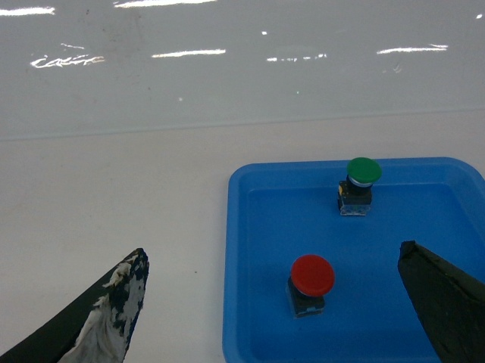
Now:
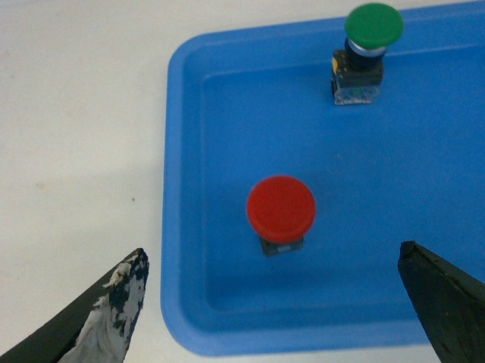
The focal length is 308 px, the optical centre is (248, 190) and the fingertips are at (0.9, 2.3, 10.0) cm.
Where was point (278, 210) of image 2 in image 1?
[311, 274]
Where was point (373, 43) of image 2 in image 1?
[364, 179]
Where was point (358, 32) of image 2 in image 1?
[354, 172]
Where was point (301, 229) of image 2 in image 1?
[325, 288]
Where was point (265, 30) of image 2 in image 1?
[292, 164]
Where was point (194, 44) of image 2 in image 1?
[246, 169]
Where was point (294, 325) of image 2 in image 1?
out of view
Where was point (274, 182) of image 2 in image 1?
[308, 257]
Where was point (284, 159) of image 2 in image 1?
[307, 249]
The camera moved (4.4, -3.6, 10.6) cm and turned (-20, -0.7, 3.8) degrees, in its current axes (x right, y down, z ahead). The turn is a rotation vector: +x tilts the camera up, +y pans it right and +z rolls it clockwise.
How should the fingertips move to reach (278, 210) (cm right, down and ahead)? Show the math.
In image 1: (311, 274)
Lens distortion: small
Corrected for the turn = (311, 274) rotated by (20, 0.7, -3.8) degrees = (315, 160)
Disparity in y = 160 − 210 = -50 px
Pixels from centre = 160 − 190 = -30 px
Depth = (focal length × move down − pixels from centre × move ahead) ÷ disparity = (308 × (-3.6) − (-30) × 10.6) ÷ (-50) = (-1108.8 − (-318)) ÷ (-50) = -790.8 ÷ (-50) = 15.8 cm
Right of the camera = (x − centre x) × depth ÷ focal length = (278 − 248) × 15.8 ÷ 308 = 1.5 cm
Down from the camera = (y − centre y) × depth ÷ focal length = (210 − 190) × 15.8 ÷ 308 = 1.0 cm
Offset = (right, down, depth) − fingertips = (1.5, 1.0, 15.8) − (0.9, 2.3, 10.0) = (0.6, -1.3, 5.8) cm
Would closing now pinch that exact spot? no
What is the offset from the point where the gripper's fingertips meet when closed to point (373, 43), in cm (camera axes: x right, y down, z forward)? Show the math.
In image 1: (364, 179)
Lens distortion: small, but the shift is too small to rely on once the turn is undone
Depth by eye ≈ 20.2 cm
Right of the camera ≈ 8.3 cm
Down from the camera ≈ -9.8 cm
Offset = (right, down, depth) − fingertips = (8.3, -9.8, 20.2) − (0.9, 2.3, 10.0) = (7.4, -12.1, 10.2) cm
Would closing now pinch that exact spot? no
